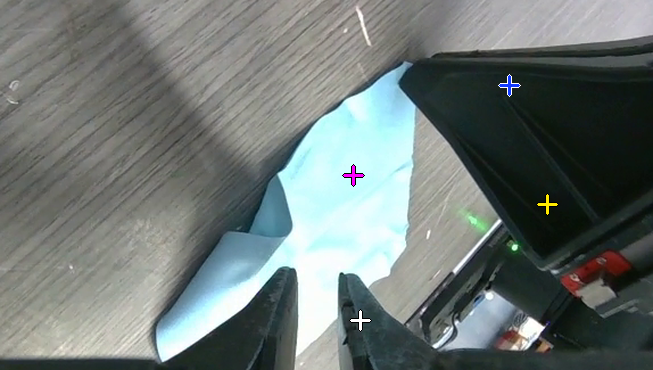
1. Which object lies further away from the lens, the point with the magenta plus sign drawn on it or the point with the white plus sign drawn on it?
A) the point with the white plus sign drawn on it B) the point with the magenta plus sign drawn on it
B
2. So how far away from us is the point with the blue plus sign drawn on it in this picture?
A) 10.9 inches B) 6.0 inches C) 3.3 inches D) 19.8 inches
B
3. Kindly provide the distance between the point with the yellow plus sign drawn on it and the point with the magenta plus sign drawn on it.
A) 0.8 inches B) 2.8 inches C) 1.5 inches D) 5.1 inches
B
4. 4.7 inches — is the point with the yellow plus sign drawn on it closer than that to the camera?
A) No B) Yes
A
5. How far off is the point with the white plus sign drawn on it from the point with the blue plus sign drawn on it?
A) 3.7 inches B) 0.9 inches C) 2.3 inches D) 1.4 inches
A
